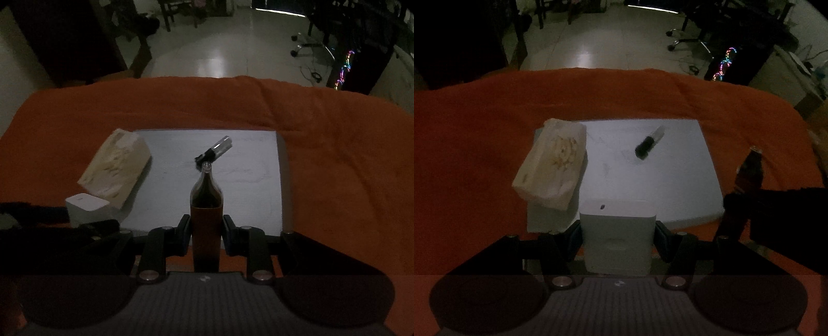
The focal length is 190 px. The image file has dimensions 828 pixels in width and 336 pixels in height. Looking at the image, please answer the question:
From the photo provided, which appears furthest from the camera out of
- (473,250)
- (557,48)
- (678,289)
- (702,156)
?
(557,48)

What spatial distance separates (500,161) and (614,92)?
31.5 cm

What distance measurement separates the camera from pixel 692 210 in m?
0.330

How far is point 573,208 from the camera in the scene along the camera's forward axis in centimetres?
32.1

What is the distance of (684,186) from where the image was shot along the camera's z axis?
0.345 metres

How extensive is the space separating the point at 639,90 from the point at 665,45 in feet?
4.533

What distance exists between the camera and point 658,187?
0.339 metres

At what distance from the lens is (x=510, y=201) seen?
33.4cm

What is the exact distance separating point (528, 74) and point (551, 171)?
39.0cm

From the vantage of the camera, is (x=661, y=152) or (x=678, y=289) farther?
(x=661, y=152)

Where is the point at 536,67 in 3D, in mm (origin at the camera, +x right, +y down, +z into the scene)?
(-595, -804, 1108)

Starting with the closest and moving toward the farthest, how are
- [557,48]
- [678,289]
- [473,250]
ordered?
1. [678,289]
2. [473,250]
3. [557,48]

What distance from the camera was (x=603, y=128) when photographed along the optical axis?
0.384 meters

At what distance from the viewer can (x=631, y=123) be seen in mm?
394

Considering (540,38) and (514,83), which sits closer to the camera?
(514,83)

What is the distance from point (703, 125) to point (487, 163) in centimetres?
50.6

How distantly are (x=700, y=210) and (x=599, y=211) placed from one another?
0.870 feet

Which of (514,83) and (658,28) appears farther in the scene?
(658,28)

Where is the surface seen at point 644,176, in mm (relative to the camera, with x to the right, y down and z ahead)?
(41, -8, 345)

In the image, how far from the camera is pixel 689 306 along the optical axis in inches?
1.88

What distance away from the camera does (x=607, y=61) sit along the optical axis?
1.201 metres

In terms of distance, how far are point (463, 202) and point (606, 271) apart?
363 millimetres

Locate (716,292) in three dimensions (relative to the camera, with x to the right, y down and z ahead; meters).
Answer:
(0.032, 0.037, 0.052)
